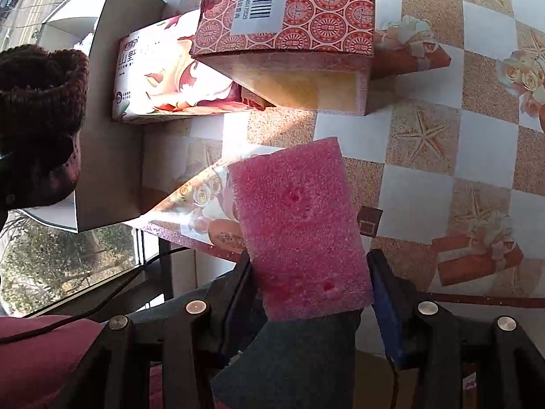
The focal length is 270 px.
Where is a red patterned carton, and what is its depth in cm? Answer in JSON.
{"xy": [286, 21], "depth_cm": 9.1}
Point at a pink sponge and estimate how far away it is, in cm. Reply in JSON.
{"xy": [296, 213], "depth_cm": 10.6}
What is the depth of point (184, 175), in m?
0.269
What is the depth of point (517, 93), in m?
0.206
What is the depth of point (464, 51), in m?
0.213
